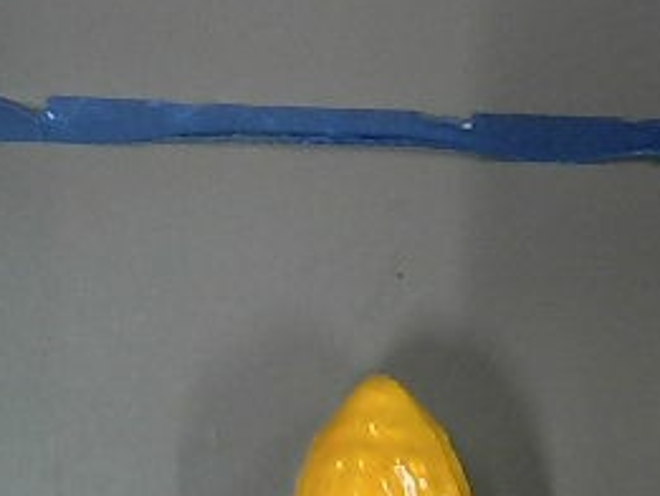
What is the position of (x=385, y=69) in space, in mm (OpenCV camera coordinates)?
(11, -37, 245)

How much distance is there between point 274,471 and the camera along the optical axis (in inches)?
9.98

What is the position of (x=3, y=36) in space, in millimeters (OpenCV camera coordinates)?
(-67, -43, 241)

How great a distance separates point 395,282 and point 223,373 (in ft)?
0.137

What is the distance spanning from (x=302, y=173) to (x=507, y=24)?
5.2cm

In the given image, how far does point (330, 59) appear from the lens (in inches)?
9.61

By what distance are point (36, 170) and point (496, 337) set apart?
0.341ft

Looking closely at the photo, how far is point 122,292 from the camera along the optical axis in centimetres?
24.8

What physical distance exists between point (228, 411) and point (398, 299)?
0.144 ft

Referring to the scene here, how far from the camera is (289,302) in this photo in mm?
249

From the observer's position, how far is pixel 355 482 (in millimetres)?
224

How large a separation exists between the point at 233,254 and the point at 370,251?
0.029 metres

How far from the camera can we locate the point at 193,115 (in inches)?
9.62

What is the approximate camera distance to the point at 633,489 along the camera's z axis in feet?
0.840

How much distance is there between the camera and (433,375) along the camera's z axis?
0.252m

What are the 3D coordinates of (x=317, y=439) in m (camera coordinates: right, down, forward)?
(-0.003, 0.039, 0.237)

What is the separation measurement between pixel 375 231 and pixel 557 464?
2.56 inches

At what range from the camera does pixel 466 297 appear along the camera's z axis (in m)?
0.250
